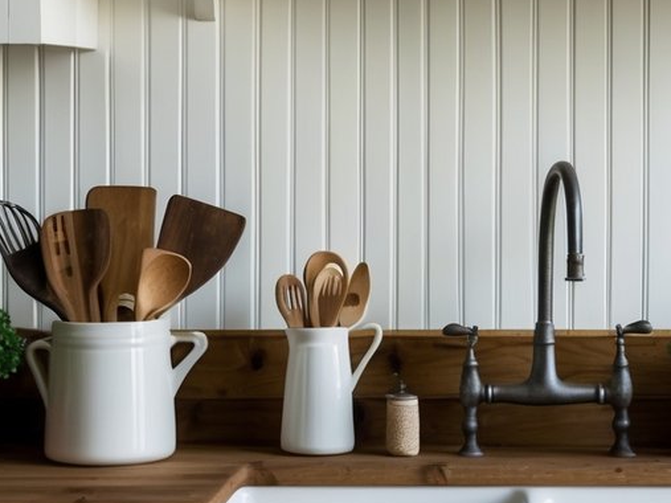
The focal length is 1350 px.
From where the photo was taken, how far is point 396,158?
2144 millimetres

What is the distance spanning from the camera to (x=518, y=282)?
213cm

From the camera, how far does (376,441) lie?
83.4 inches

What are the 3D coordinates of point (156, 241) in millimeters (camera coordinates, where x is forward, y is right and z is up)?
(2150, -273, 17)

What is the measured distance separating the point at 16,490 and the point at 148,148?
600mm

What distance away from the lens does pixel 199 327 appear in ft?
7.22

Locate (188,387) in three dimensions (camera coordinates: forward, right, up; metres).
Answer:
(2.17, -0.22, -0.21)

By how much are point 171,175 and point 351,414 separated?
485 mm

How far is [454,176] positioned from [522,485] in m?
0.50

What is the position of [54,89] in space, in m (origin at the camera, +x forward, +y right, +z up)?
(2.21, -0.44, 0.26)

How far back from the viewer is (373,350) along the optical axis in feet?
6.66

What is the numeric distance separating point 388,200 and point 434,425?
0.36m

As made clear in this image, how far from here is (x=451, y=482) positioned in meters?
1.94

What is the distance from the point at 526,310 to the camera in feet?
7.00

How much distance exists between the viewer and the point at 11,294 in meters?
2.22

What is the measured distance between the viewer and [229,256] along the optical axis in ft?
6.97

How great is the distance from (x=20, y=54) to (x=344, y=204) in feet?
1.86

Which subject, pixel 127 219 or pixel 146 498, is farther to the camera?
pixel 127 219

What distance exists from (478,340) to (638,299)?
26 centimetres
